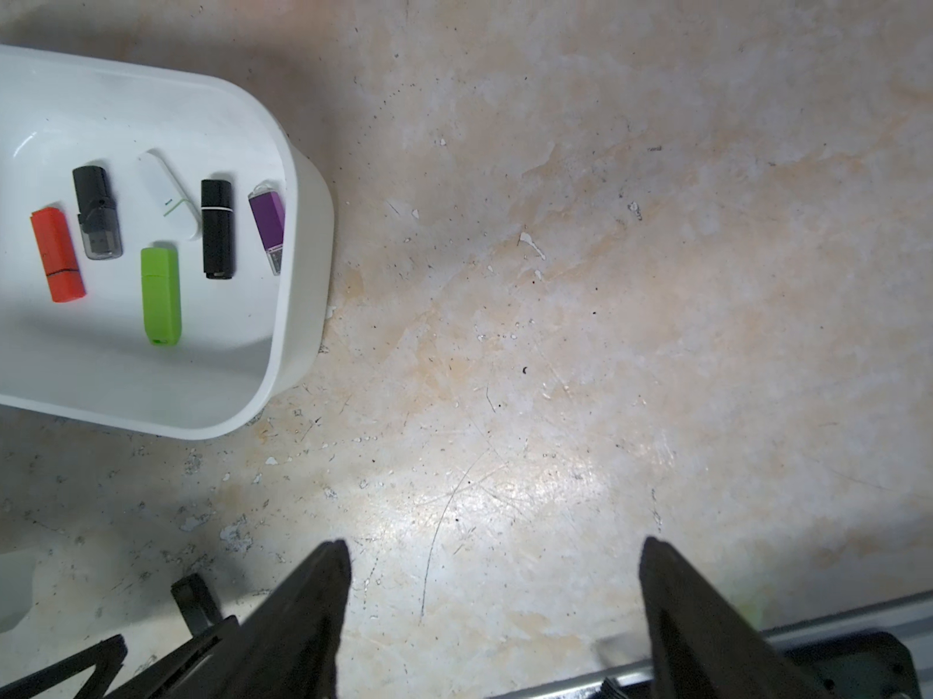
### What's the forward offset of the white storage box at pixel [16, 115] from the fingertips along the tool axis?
8.3 in

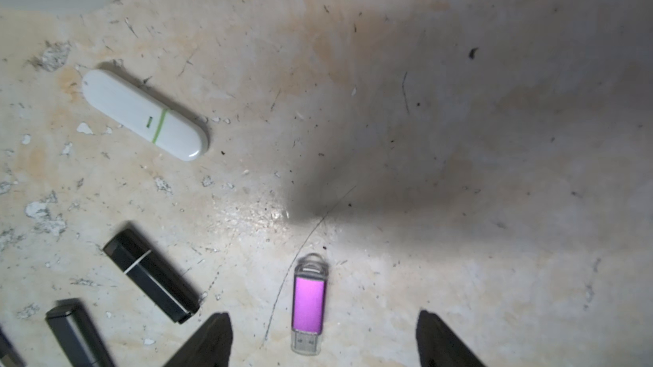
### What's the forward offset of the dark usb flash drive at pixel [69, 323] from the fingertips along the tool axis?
1.6 in

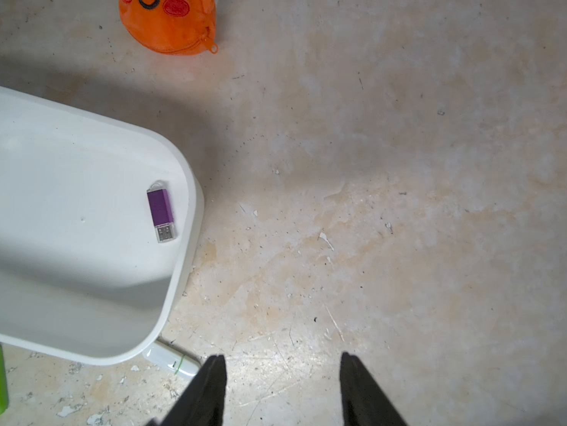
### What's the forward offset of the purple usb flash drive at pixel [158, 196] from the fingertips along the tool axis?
6.5 in

